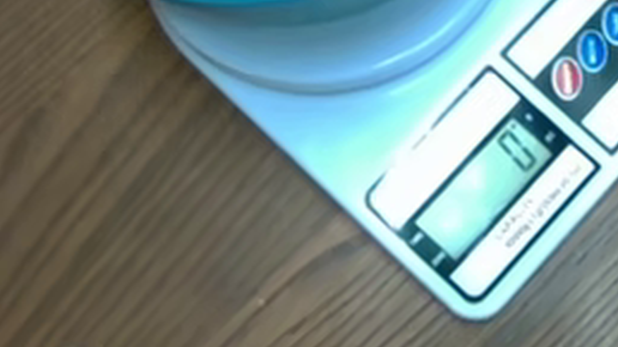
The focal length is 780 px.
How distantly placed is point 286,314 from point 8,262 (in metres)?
0.11

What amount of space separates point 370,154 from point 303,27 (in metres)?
0.05

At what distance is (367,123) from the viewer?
281 millimetres

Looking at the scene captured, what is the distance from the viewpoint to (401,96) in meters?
0.28

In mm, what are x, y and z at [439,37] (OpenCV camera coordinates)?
(46, -48, 271)

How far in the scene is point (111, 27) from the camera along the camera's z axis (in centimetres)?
34.0

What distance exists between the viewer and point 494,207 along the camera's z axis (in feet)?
0.89

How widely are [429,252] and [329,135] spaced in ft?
0.18

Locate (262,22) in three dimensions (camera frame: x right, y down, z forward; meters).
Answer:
(-0.014, -0.049, 0.261)

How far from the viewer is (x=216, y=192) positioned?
0.32m

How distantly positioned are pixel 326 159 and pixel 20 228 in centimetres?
12.7

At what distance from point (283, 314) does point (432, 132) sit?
87 mm

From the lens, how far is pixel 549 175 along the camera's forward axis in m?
0.27

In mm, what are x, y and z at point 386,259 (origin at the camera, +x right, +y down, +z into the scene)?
(30, 32, 294)

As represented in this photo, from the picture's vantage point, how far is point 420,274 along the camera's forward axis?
10.73 inches

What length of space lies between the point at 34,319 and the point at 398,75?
16.4 centimetres

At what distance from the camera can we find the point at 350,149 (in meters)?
0.28

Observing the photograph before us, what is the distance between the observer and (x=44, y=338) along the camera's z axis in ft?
1.05
